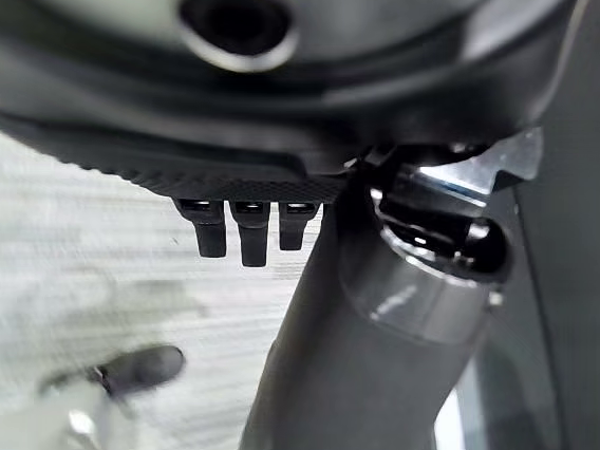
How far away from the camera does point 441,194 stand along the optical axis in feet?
0.214

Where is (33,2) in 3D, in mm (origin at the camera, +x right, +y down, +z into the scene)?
(-33, -27, 40)

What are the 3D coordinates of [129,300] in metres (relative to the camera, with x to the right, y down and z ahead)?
(-0.308, 0.137, 0.577)

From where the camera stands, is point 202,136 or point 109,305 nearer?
point 202,136

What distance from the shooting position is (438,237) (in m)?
0.067

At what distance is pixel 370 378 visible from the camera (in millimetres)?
66

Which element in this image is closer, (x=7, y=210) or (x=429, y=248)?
(x=429, y=248)

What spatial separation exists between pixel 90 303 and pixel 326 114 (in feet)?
2.113

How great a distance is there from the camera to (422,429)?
0.072 m

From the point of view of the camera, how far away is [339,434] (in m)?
0.073

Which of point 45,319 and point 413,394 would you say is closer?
point 413,394

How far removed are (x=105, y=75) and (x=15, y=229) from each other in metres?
0.678

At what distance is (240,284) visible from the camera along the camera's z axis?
2.136 ft

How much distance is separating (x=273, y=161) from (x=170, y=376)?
595 millimetres

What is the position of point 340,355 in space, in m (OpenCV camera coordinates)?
(0.009, 0.028, 0.068)

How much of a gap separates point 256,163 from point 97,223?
24.96 inches

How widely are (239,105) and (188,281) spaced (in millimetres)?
616

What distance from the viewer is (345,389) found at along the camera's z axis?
70 mm

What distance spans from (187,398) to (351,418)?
2.006ft

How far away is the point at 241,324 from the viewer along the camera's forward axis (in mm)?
635

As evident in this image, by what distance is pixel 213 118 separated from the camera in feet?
0.182
